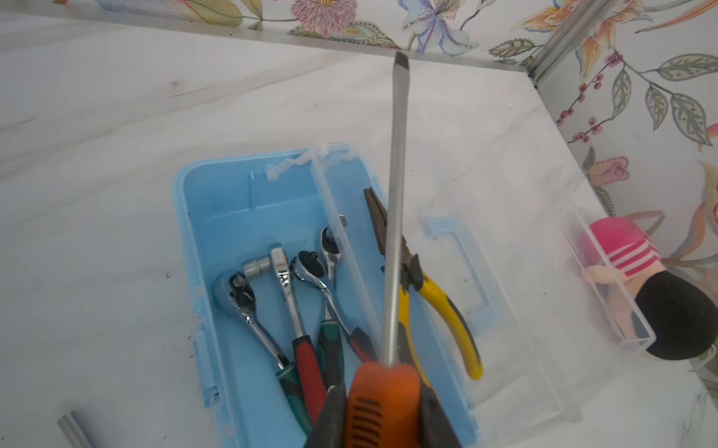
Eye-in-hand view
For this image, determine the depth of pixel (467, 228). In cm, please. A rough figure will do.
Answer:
39 cm
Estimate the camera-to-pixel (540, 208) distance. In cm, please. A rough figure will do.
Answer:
45 cm
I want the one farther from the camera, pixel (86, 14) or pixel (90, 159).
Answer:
pixel (86, 14)
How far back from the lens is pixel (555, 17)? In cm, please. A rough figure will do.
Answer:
56 cm
